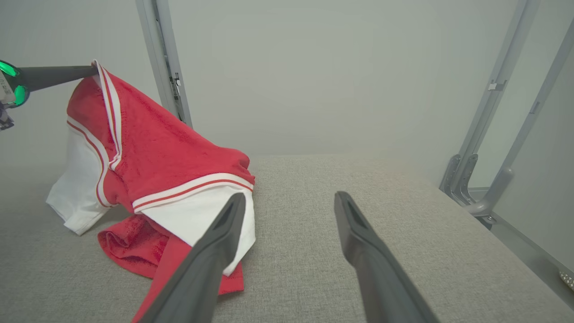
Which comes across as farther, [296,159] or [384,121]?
[384,121]

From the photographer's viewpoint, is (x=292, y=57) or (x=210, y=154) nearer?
(x=210, y=154)

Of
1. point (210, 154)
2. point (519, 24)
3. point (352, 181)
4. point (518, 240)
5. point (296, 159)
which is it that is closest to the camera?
point (210, 154)

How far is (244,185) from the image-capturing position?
0.278 m

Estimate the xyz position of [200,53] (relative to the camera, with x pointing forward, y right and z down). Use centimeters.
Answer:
(60.7, -23.8, -35.0)

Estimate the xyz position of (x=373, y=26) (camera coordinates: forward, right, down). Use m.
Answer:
(0.587, 0.238, -0.415)

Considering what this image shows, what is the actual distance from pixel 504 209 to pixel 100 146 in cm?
102.1

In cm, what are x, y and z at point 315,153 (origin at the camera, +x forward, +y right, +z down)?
(76.7, 10.2, -9.2)

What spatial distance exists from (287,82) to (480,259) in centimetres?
59.8

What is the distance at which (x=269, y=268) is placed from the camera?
21.9 centimetres

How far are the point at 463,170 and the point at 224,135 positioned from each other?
87.5 cm

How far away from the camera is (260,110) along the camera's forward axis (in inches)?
27.12

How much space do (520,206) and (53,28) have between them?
1393 millimetres

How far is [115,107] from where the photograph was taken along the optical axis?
0.253 metres

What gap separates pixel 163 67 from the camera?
61.4cm

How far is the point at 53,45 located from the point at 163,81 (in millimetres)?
288

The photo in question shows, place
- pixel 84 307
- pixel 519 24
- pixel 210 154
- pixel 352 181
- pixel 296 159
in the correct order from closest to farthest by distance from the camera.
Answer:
pixel 84 307 < pixel 210 154 < pixel 352 181 < pixel 296 159 < pixel 519 24

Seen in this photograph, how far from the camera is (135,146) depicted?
25.7 centimetres

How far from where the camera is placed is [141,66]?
604mm

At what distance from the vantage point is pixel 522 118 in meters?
0.626

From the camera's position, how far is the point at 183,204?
234mm

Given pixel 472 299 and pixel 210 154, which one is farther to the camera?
pixel 210 154

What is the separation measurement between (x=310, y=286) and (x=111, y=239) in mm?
202
